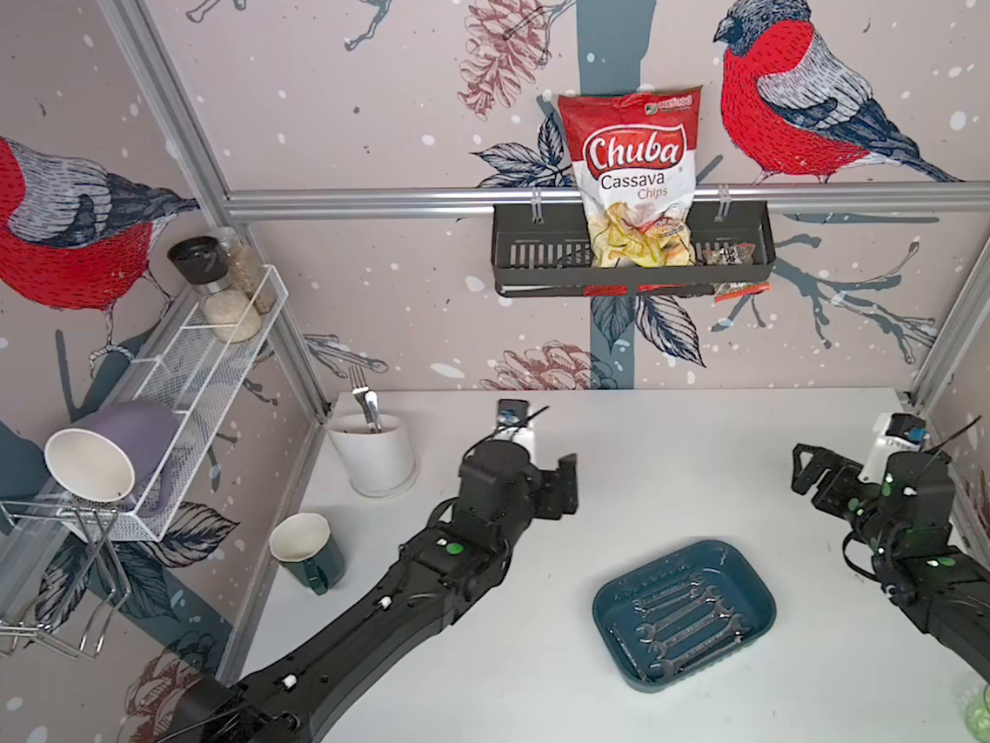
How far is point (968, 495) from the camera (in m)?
1.140
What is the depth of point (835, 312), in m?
1.170
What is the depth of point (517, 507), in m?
0.639
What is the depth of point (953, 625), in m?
0.574
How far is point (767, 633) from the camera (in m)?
0.871
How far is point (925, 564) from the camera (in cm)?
62.9
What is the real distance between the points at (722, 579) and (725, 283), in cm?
44.4
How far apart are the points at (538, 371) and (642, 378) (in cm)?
20.7
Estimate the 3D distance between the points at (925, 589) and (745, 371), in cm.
70.4
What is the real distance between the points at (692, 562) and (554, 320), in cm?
50.5
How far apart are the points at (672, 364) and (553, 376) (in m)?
0.235
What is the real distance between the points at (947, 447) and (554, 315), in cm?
78.8
